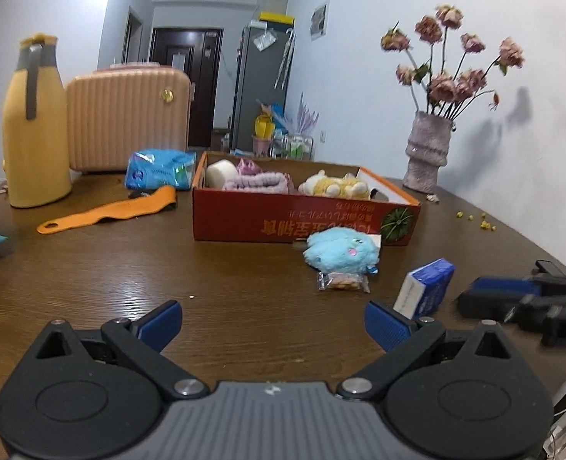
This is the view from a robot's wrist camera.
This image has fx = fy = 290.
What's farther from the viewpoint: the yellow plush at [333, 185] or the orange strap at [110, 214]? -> The yellow plush.
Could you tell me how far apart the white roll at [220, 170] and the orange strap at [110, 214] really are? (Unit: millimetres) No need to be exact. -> 196 mm.
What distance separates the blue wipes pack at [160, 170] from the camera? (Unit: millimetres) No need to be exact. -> 491 mm.
